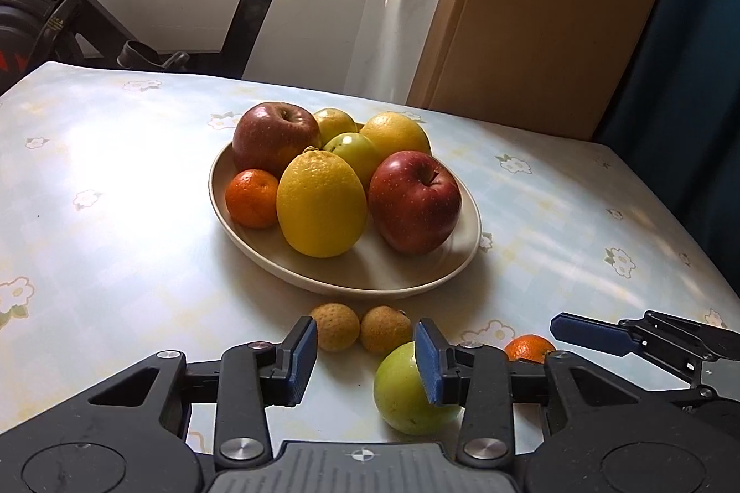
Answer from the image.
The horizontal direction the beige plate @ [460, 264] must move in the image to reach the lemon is left.
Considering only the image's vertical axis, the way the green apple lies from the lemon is down.
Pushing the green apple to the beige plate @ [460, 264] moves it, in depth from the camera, farther
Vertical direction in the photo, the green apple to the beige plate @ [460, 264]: up.
